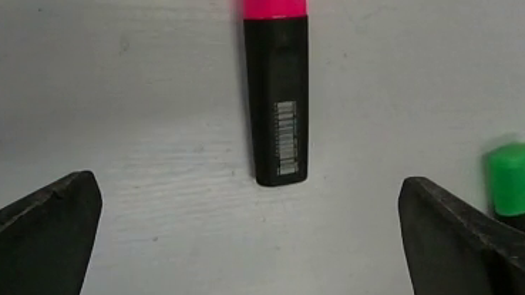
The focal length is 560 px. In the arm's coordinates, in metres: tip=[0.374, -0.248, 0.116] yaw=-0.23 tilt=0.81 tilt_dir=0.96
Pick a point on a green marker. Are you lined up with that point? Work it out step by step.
Green marker: pixel (512, 166)
Where the gripper would land if lowered vertically: (174, 133)
Offset right in the image ≈ 0.169 m
Offset up in the image ≈ -0.024 m
Image right, in the arm's axes = (cos(yaw), sin(yaw)) = (cos(-0.23), sin(-0.23)) = (0.974, -0.228)
Image up, in the arm's axes = (-sin(yaw), cos(yaw)) = (0.228, 0.974)
Move = offset right × image right + offset up × image up = 0.169 × (0.974, -0.228) + (-0.024) × (0.228, 0.974) = (0.159, -0.062) m
Target = tip + move = (0.374, -0.248) + (0.159, -0.062) = (0.533, -0.310) m
Distance to move = √(0.159² + (-0.062)²) = 0.171 m
Lined up (within 0.02 m)? 0.171 ≥ 0.02, so no
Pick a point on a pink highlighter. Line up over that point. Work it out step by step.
Pink highlighter: pixel (275, 23)
Where the gripper would land if lowered vertically: (174, 133)
Offset right in the image ≈ 0.039 m
Offset up in the image ≈ 0.046 m
Image right, in the arm's axes = (cos(yaw), sin(yaw)) = (cos(-0.23), sin(-0.23)) = (0.974, -0.228)
Image up, in the arm's axes = (-sin(yaw), cos(yaw)) = (0.228, 0.974)
Move = offset right × image right + offset up × image up = 0.039 × (0.974, -0.228) + 0.046 × (0.228, 0.974) = (0.048, 0.036) m
Target = tip + move = (0.374, -0.248) + (0.048, 0.036) = (0.422, -0.212) m
Distance to move = √(0.048² + 0.036²) = 0.060 m
Lined up already (within 0.02 m)? 0.060 ≥ 0.02, so no
